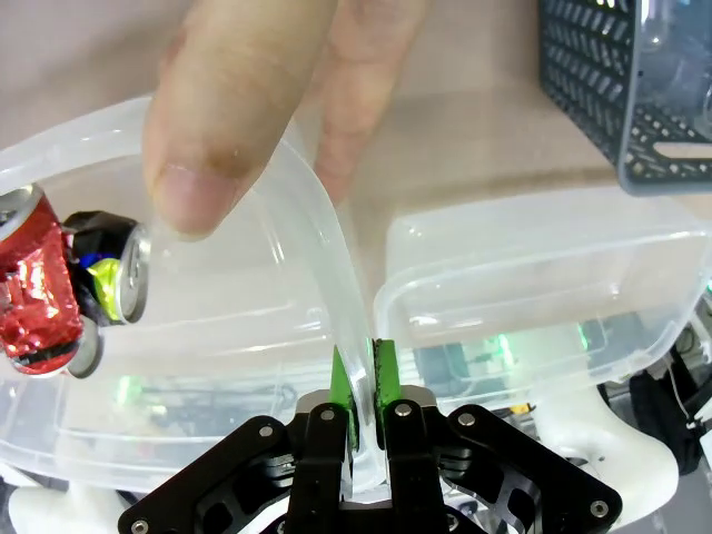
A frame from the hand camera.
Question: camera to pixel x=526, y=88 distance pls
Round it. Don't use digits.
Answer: Twenty-seven centimetres

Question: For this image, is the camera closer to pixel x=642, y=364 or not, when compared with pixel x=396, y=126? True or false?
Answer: False

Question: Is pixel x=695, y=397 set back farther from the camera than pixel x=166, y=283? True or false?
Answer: True

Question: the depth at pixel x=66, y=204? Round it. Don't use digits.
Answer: Twenty-eight centimetres

